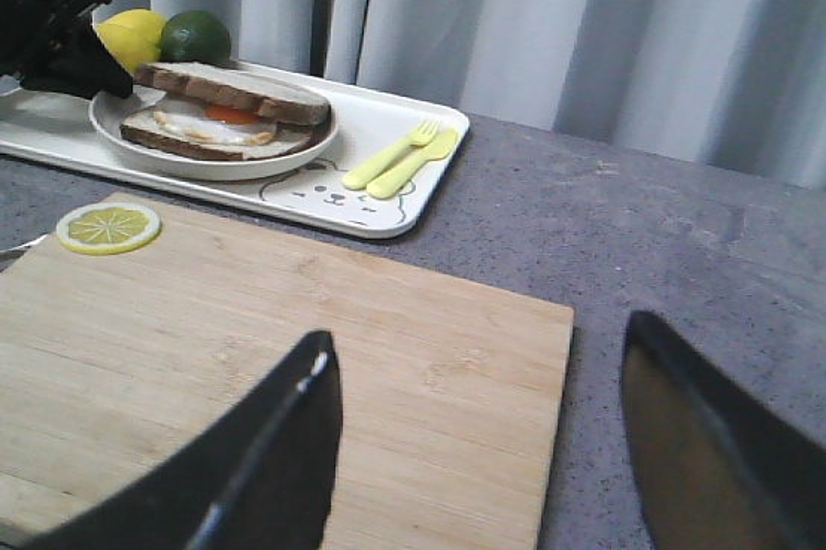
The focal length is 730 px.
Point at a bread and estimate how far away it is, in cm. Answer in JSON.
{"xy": [270, 99], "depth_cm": 59.6}
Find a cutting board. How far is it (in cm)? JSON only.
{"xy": [127, 349], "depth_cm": 38.0}
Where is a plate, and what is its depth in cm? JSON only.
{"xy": [108, 109], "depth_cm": 61.3}
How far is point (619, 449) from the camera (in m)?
0.392
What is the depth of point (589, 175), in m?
0.705
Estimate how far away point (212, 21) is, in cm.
73.1
